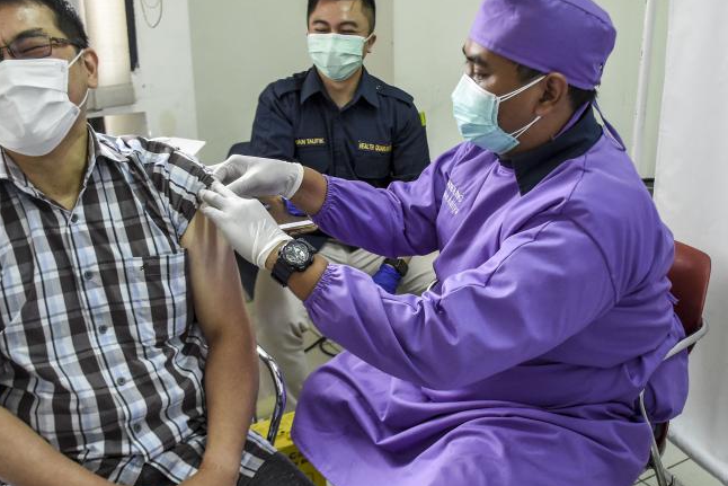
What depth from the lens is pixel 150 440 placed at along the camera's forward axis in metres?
1.38

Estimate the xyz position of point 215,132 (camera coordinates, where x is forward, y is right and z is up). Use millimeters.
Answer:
(3678, -720, 536)

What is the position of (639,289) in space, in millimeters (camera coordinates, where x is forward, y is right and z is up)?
(1496, 541, -91)

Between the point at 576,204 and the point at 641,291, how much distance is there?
0.84 feet

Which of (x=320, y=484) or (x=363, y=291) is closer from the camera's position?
(x=363, y=291)

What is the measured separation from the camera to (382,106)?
2.88m

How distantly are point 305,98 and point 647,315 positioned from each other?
64.7 inches

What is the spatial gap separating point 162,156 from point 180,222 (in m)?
0.15

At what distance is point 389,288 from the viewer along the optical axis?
2678 millimetres

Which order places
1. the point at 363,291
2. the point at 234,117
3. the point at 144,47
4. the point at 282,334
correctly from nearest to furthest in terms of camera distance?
the point at 363,291, the point at 282,334, the point at 144,47, the point at 234,117

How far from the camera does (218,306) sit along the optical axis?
1.52 metres

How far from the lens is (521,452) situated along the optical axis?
1435mm

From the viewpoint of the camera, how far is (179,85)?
3.23 m

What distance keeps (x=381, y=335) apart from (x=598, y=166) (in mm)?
540

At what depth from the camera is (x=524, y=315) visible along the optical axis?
4.32 feet

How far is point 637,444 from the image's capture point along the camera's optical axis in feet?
5.14

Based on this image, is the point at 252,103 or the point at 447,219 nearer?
the point at 447,219

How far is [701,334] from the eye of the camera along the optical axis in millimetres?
1666

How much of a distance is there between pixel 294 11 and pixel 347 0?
1078 millimetres

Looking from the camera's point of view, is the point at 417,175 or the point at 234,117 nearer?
the point at 417,175

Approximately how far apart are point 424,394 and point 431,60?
7.67 ft

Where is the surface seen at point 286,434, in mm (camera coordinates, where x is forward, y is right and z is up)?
(2003, -207, -513)

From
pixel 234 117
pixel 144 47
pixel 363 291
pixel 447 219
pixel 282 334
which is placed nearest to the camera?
pixel 363 291
